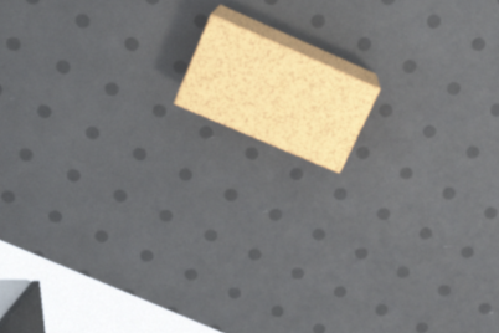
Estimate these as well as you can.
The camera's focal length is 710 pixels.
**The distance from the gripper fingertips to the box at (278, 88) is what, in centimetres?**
22.0

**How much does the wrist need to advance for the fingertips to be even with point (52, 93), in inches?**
9.7

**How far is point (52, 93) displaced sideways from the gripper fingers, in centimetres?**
15.3 to the left

